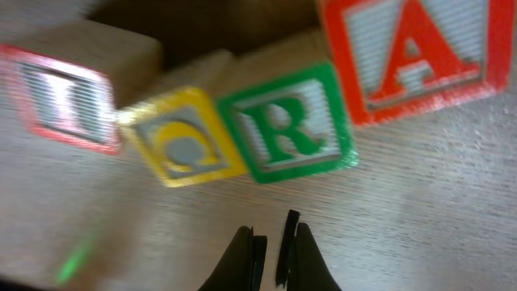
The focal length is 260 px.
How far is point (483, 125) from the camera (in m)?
0.087
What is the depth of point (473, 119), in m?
0.086
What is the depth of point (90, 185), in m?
0.145
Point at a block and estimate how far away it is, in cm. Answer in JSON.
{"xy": [81, 65], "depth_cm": 6.8}
